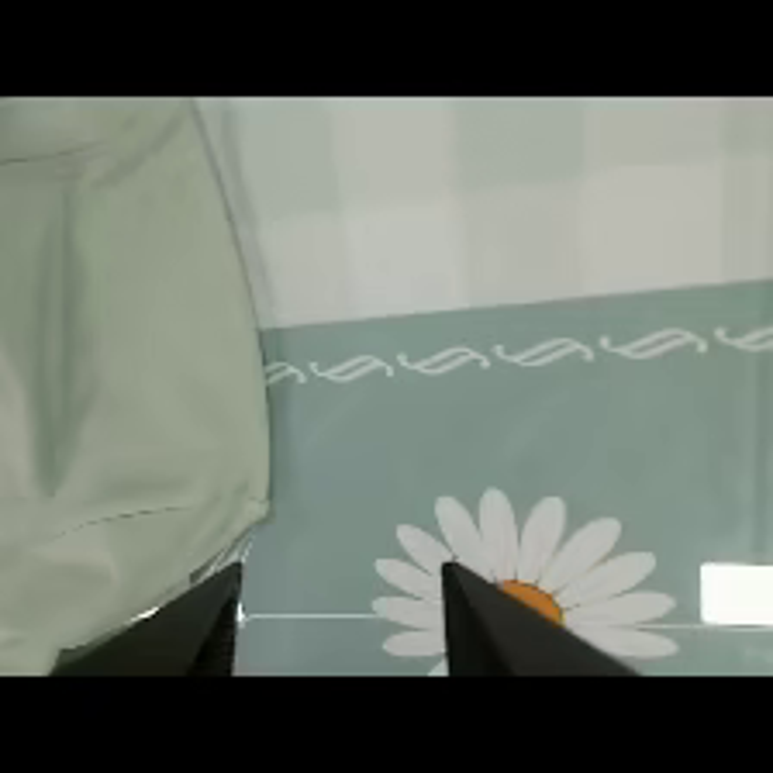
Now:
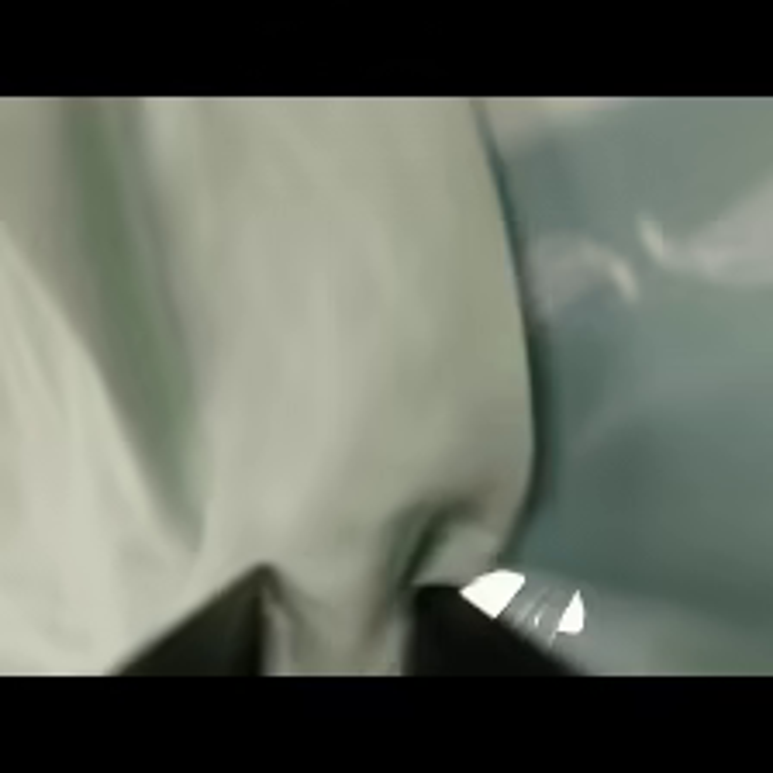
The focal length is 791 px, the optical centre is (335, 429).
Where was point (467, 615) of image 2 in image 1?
on the gripper
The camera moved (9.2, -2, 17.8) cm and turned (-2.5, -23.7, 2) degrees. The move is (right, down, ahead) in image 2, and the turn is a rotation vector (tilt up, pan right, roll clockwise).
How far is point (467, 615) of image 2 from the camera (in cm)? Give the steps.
Match in image 1: it moves with the camera, so can't triangulate
Depth ~ 15.6 cm
